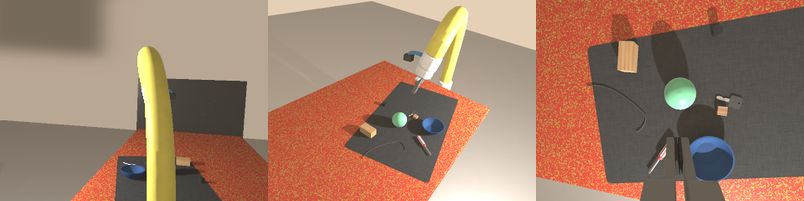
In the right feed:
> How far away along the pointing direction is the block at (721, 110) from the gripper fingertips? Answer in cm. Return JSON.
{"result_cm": 17.5}
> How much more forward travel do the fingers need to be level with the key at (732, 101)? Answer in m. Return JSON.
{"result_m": 0.186}
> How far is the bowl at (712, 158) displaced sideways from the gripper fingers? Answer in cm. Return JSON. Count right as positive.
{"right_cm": 9.1}
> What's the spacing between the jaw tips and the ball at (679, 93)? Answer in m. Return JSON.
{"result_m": 0.142}
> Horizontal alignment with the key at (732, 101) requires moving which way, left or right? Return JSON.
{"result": "right"}
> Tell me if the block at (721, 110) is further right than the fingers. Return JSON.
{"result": true}
